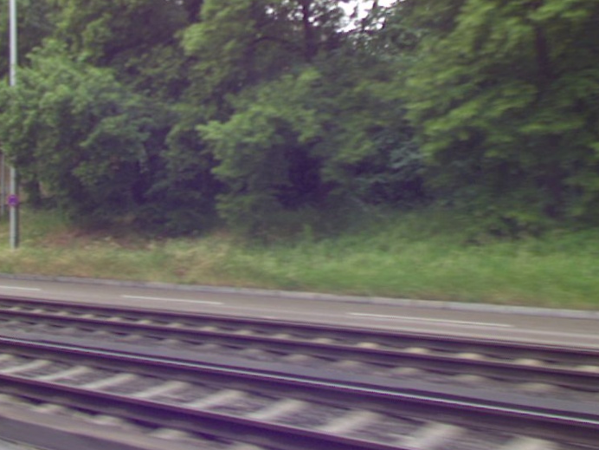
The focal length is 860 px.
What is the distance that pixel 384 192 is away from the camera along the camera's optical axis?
33384mm

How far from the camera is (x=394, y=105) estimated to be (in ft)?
83.2

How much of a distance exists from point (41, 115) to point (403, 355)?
19.3 metres

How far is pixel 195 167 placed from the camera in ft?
85.8

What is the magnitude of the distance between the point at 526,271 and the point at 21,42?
2094 cm

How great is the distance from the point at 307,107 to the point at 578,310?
905 centimetres

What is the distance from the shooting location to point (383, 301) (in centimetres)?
1971

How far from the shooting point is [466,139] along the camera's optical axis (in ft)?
67.4

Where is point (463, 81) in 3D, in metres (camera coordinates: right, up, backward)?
(3.86, 3.36, -21.39)

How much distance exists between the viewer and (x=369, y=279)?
20.2m

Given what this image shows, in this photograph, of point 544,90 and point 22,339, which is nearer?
point 22,339

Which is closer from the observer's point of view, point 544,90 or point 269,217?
point 544,90

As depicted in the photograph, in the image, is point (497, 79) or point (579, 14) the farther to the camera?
point (497, 79)

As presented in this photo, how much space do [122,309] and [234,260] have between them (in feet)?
21.1

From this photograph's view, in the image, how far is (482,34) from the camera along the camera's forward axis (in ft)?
66.0

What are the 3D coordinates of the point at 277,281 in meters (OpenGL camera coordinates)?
(-0.59, -1.33, -21.36)

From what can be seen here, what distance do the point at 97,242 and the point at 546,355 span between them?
70.9ft

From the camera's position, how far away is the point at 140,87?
28.0m

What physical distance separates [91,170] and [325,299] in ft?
31.4

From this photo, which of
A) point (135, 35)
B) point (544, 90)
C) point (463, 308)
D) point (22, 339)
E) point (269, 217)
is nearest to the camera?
point (22, 339)

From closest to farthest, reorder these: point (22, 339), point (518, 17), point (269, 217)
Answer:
point (22, 339) < point (518, 17) < point (269, 217)

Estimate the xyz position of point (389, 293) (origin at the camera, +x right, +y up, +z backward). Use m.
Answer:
(1.95, -1.46, -19.67)

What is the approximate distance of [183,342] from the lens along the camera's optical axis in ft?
35.6
